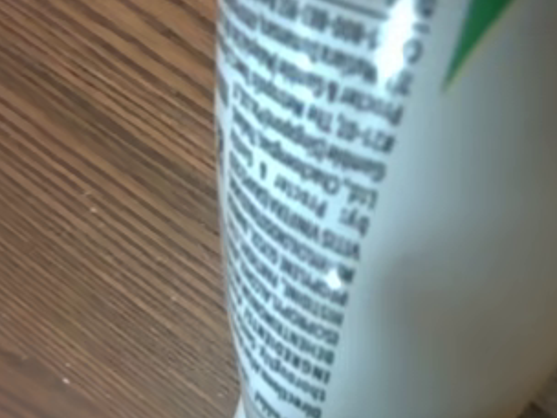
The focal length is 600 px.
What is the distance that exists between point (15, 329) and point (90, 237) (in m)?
0.053

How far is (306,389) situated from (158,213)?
77 mm

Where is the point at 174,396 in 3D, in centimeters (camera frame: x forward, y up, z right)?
(15.2, -4.8, -2.6)

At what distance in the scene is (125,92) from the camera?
0.120 m

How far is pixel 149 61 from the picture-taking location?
11.4 centimetres

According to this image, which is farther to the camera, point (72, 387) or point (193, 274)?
point (72, 387)

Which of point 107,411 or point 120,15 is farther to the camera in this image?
point 107,411

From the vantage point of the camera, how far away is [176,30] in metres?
0.108

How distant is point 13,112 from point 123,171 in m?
0.031

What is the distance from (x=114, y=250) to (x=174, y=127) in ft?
0.126

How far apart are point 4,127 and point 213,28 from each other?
65 mm

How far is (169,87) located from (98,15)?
19 millimetres

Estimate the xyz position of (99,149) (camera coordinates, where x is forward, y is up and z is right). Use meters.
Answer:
(0.129, 0.012, -0.037)

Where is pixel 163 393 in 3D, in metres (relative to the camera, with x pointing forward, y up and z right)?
(0.153, -0.047, -0.029)

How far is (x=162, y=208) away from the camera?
0.418ft

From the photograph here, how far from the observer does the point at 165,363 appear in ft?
0.487

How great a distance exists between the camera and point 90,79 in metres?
0.123

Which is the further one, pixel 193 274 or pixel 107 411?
pixel 107 411

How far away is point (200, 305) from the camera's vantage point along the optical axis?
0.134 metres

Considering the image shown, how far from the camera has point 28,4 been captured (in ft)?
0.405

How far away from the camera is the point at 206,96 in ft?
0.363
